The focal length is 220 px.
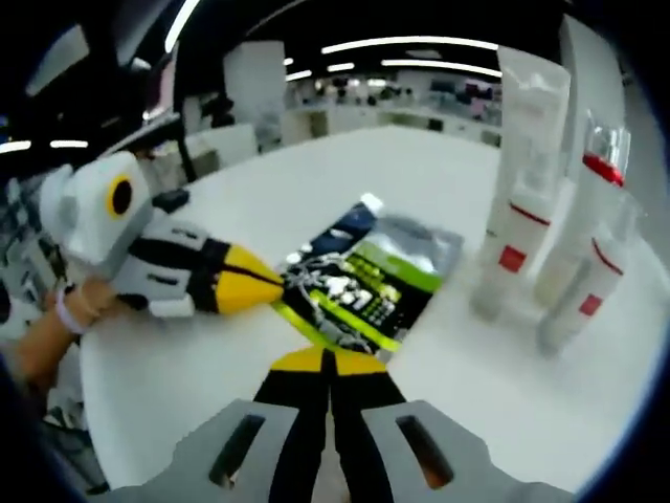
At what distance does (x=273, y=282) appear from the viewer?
0.161m

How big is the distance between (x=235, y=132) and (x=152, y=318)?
198.0 cm

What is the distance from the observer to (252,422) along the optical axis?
52 millimetres

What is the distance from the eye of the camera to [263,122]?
3.470m

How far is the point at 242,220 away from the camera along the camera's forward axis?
26.8 centimetres

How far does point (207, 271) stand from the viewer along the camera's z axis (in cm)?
14.1

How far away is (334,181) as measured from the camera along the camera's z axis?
0.342 meters

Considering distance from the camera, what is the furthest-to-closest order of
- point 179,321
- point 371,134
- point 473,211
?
1. point 371,134
2. point 473,211
3. point 179,321

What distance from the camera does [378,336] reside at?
0.137 m

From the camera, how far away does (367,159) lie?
1.423 ft

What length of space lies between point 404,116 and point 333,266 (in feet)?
9.232

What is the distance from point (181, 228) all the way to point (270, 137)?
12.924ft

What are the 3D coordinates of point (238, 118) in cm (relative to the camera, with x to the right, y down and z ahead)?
(-176.5, -247.1, 338.3)

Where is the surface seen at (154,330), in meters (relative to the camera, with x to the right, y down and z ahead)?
(-0.156, 0.071, 0.139)

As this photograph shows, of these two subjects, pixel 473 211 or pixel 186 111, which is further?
pixel 186 111

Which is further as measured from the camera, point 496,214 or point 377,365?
point 496,214

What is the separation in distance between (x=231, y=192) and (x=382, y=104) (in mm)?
3457
